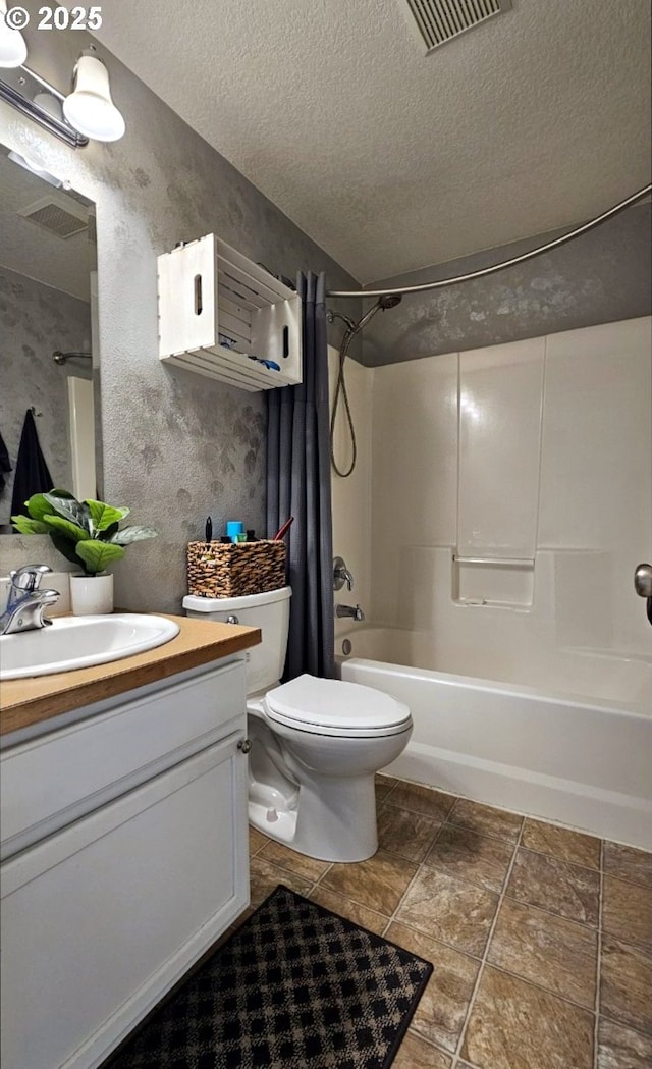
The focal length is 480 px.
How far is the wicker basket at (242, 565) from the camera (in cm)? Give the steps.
Edge pixels: (186, 570), (286, 567)
Physical size: about 32.3 cm
Size in the image = sqrt((286 - 186)^2 + (570 - 567)^2) = 100 px
Depth = focal length * physical size / size in the image = 480 * 32.3 / 100 = 155.0 cm
